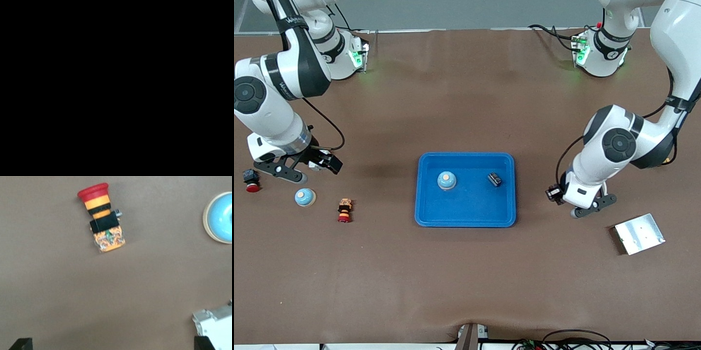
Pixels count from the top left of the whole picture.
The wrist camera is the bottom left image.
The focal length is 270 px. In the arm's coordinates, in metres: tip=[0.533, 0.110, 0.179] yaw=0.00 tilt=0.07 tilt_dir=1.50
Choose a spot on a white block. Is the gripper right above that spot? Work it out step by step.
White block: at (230, 329)
Spot straight below the gripper: (121, 281)
Gap right in the picture ≈ 0.130 m
Gap up in the picture ≈ -0.054 m
Picture right, in the arm's axes = (cos(yaw), sin(yaw)) = (cos(0.00), sin(0.00)) = (1.000, 0.000)
Picture up, in the arm's axes = (-sin(yaw), cos(yaw)) = (0.000, 1.000)
Move = gap right · picture right + gap up · picture up = 0.130 · (1.000, 0.000) + (-0.054) · (0.000, 1.000) = (0.130, -0.054) m
Goal = tip + move = (0.533, 0.110) + (0.130, -0.054) = (0.663, 0.056) m
Distance to move = √(0.130² + (-0.054)²) = 0.141 m
Lined up (within 0.02 m)? 0.141 ≥ 0.02, so no
